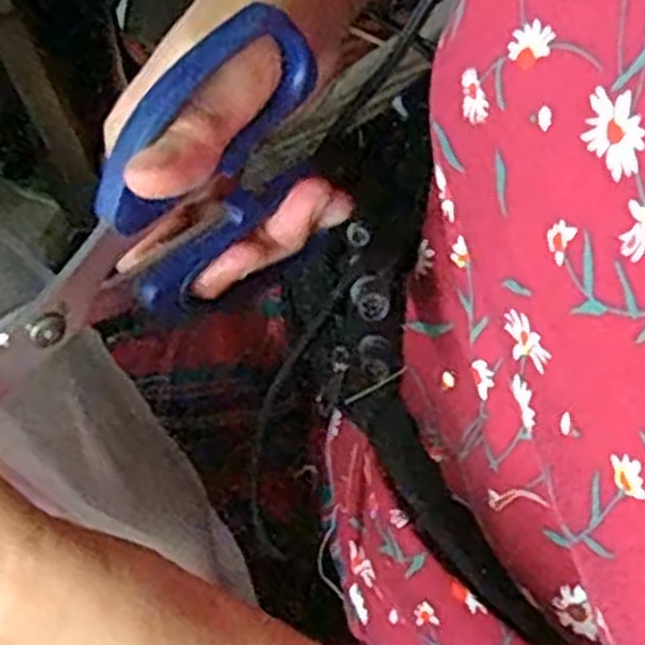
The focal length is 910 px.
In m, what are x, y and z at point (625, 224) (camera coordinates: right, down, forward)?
(0.071, -0.023, 0.204)

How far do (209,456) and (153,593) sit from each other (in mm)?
314

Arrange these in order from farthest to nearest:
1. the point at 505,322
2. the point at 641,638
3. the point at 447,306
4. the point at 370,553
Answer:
1. the point at 370,553
2. the point at 447,306
3. the point at 505,322
4. the point at 641,638

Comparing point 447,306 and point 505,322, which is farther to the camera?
point 447,306

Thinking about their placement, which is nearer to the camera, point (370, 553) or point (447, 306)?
point (447, 306)

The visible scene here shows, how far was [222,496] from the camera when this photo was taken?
52.0 cm

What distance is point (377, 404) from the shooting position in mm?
371

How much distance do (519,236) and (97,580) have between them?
5.30 inches

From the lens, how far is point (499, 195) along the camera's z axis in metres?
0.25

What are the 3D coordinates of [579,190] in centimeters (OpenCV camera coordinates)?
(6.4, -3.3, 21.9)

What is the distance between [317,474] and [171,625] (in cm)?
25.2

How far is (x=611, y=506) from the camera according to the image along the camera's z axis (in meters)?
0.21

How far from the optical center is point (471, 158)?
26.1cm

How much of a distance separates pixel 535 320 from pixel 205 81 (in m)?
0.11

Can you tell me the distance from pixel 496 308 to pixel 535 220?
0.03 metres

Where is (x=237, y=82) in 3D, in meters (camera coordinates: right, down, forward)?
(-0.023, -0.067, 0.261)

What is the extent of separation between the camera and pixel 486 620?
0.33 m

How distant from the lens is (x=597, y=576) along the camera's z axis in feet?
0.73

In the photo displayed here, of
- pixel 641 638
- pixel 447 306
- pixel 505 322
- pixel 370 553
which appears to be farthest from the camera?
pixel 370 553

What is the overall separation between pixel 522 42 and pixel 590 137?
0.04 metres

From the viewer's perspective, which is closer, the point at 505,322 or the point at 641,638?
the point at 641,638

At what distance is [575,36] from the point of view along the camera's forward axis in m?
0.22

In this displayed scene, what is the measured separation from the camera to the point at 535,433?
0.798 ft
